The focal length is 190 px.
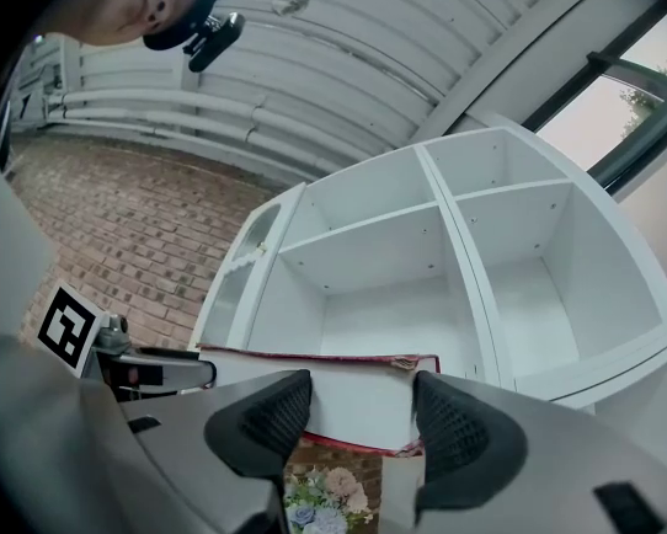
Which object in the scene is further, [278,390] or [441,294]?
[441,294]

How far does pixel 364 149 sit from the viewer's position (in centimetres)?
145.5

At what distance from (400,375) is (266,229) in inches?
25.25

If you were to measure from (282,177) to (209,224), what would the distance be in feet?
2.171

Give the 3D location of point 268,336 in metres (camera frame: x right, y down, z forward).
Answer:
(-0.148, 0.154, 0.397)

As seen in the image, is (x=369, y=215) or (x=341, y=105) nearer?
(x=369, y=215)

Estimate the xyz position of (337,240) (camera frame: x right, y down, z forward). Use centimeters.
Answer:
(0.9, -6.0, 41.9)

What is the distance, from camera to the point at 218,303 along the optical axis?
51.3 cm

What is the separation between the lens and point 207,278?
826 millimetres

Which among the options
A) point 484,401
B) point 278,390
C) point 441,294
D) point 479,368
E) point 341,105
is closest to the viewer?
point 484,401

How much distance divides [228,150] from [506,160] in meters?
1.581

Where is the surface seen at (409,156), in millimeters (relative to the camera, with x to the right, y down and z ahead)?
(230, -355, 515)

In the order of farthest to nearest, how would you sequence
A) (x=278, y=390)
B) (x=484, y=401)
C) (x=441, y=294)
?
(x=441, y=294) > (x=278, y=390) > (x=484, y=401)

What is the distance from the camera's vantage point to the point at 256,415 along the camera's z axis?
0.066 meters

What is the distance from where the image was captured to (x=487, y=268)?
0.404 meters

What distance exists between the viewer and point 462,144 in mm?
432

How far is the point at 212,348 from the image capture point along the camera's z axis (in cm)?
18.9

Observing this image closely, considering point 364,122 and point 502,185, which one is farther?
point 364,122

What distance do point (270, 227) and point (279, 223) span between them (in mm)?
108

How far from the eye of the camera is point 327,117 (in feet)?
4.172

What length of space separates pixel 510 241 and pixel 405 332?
1.149 ft

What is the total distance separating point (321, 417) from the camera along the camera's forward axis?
0.338 ft

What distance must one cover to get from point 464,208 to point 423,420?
35.5 cm
